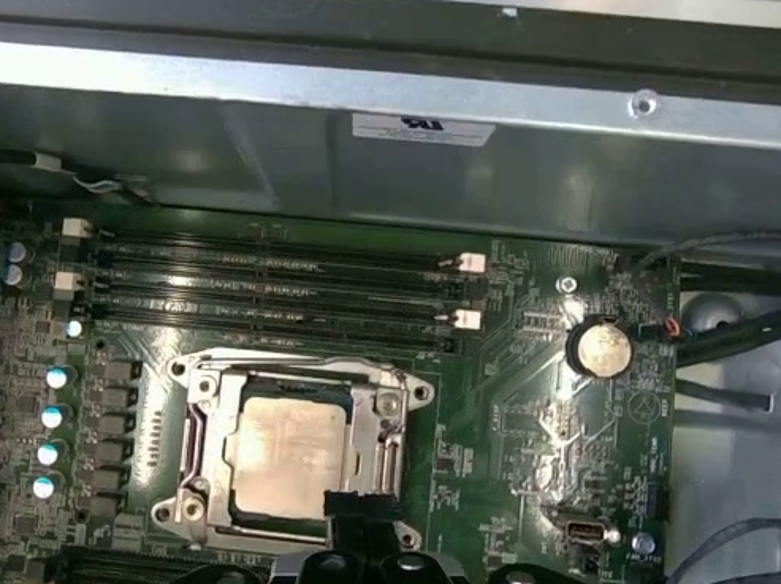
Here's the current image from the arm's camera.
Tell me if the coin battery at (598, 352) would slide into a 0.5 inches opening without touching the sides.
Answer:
No
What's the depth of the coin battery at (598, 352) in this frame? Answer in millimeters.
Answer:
236 millimeters
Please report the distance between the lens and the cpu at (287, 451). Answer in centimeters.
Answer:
23.5 centimeters
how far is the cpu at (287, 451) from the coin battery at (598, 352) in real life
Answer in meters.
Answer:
0.123 meters
